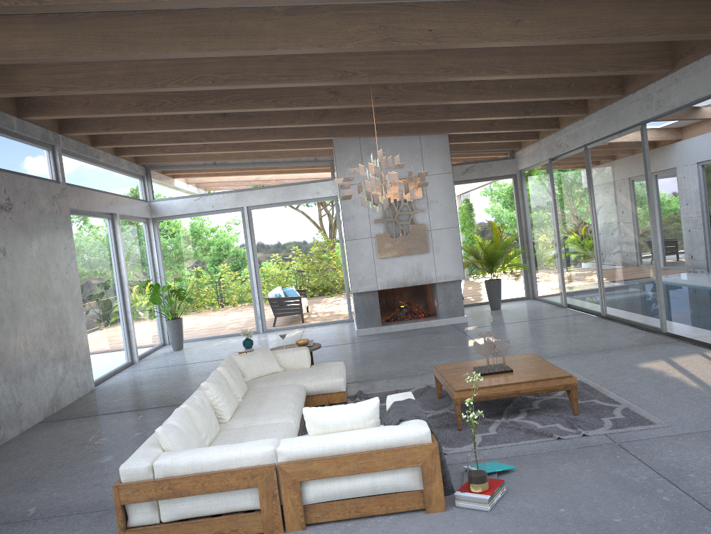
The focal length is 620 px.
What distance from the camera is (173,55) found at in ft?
18.3

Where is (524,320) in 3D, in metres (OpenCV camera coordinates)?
(2.88, 0.91, 10.50)

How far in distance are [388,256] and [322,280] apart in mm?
2577

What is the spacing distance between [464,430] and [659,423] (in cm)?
150

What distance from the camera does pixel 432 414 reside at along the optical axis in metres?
5.70

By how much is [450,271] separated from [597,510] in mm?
7591

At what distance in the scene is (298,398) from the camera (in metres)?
5.81

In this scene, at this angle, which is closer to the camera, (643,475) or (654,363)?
(643,475)

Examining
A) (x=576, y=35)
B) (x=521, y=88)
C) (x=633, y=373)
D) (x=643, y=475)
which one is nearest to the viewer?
(x=643, y=475)

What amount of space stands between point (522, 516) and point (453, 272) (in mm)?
7611

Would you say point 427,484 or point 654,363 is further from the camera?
point 654,363

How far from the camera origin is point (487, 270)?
11.8 m

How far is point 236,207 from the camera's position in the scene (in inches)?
508

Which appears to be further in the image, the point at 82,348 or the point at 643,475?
the point at 82,348

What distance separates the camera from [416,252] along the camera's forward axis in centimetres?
1092

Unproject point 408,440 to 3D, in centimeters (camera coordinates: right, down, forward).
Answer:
(32, 105, 373)

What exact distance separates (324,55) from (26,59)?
2.90m

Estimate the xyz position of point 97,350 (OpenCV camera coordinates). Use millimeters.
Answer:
(-4032, 1297, 9625)

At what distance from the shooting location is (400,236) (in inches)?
429

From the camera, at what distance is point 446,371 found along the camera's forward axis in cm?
586

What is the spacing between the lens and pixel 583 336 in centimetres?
852

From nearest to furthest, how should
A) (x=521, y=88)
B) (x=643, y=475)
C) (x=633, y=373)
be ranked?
(x=643, y=475)
(x=633, y=373)
(x=521, y=88)

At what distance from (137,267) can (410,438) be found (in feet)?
31.2
